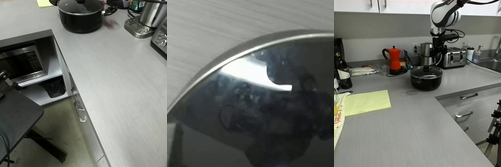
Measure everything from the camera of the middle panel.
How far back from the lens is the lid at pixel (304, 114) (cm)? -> About 24.5 cm.
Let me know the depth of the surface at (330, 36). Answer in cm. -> Roughly 23.8 cm from the viewpoint.
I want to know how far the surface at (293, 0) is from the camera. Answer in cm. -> Close to 34.7 cm.
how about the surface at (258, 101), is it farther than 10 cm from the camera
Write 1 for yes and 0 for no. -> 1
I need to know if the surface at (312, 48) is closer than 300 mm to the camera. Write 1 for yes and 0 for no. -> 1
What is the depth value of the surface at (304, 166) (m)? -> The surface at (304, 166) sits about 0.249 m away.
